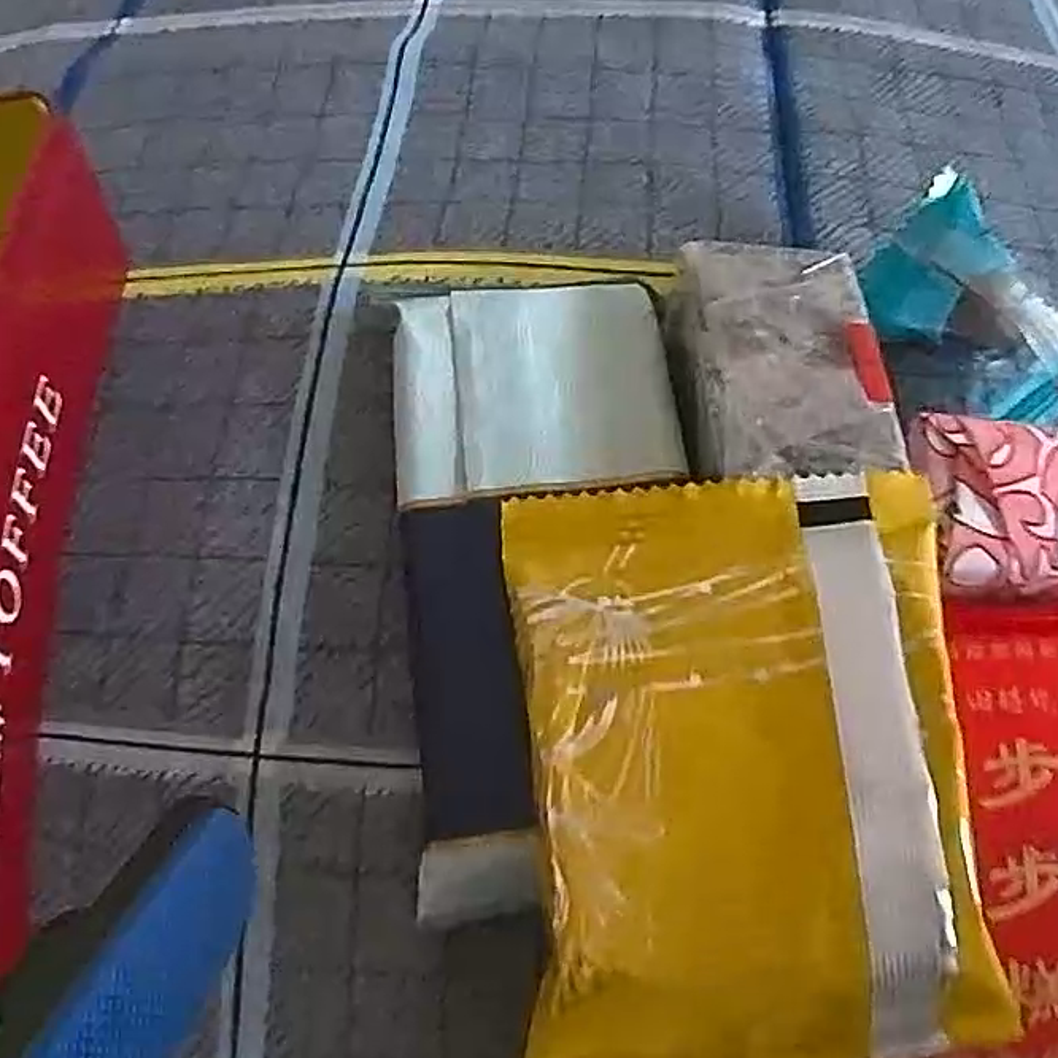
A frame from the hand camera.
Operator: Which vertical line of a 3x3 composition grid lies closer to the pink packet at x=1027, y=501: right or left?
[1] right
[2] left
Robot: [1]
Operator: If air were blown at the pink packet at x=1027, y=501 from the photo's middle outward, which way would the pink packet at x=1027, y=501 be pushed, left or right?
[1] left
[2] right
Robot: [2]
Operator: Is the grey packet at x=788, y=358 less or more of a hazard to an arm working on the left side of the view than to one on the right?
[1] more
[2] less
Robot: [2]
